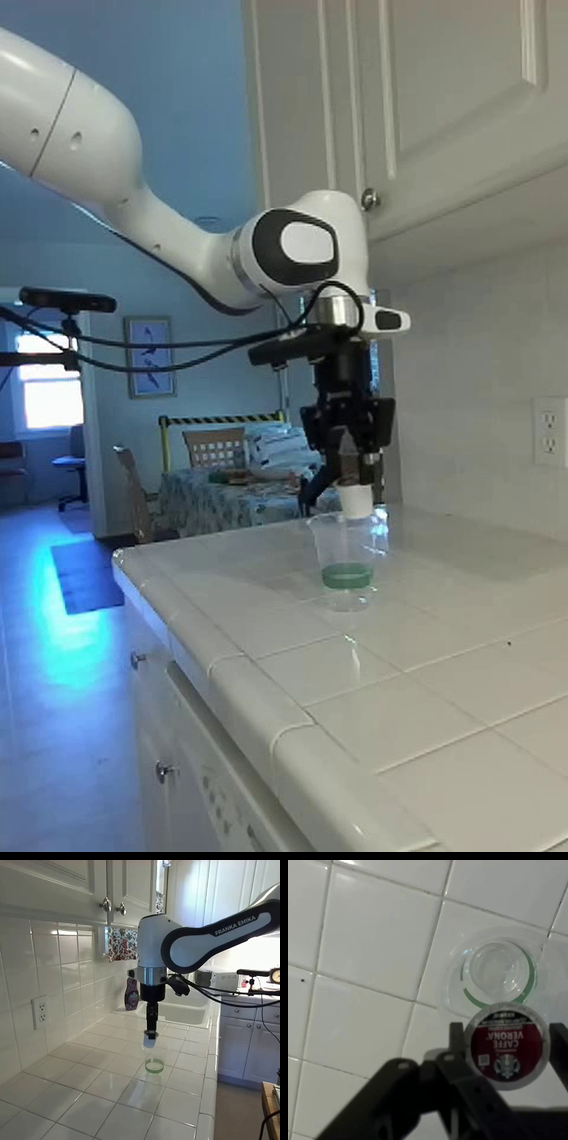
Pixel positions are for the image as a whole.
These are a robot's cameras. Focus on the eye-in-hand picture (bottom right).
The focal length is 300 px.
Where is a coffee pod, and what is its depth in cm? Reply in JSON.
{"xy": [506, 1046], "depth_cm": 17.2}
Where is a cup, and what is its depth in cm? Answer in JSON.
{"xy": [499, 968], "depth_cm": 31.4}
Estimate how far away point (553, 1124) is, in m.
0.090
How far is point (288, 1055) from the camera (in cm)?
36.6
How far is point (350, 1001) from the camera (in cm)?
33.8
